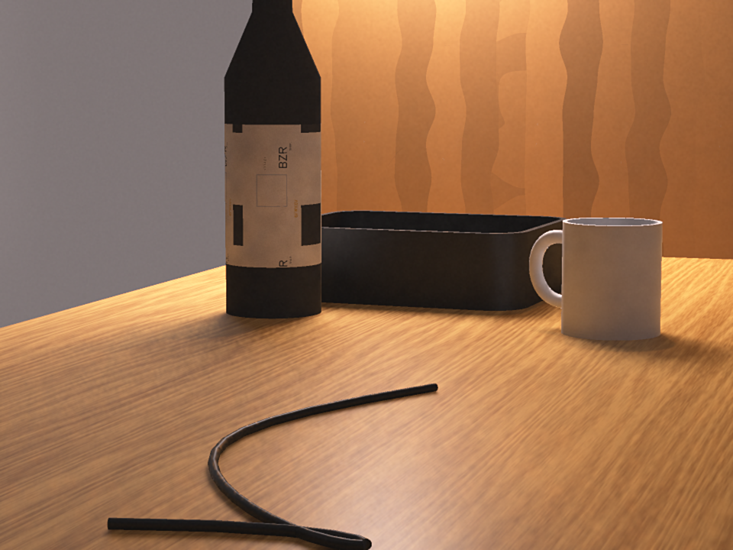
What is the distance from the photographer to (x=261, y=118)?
1.363m

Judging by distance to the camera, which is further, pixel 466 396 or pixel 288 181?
pixel 288 181

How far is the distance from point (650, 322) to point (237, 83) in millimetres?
365

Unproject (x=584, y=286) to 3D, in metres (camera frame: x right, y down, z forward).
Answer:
(0.157, 0.008, 1.276)

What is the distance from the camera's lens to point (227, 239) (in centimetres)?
139.8

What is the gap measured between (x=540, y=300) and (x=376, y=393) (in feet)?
1.446

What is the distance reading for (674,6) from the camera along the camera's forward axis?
1.801 m

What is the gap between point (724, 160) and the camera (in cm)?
180.3

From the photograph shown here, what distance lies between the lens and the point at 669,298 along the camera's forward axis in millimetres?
1505

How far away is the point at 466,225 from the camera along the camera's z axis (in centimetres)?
160.9

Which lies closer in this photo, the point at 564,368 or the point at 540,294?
the point at 564,368

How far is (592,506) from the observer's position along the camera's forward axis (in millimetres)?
790

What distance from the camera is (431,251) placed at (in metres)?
1.437

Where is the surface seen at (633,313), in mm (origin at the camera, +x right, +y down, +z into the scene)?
(191, 28, 1271)

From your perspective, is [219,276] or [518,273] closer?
[518,273]

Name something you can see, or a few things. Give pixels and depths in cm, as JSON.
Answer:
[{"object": "mug", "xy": [605, 277], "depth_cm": 126.8}]

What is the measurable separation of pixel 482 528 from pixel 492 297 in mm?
681

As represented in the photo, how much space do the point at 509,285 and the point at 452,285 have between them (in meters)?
0.046
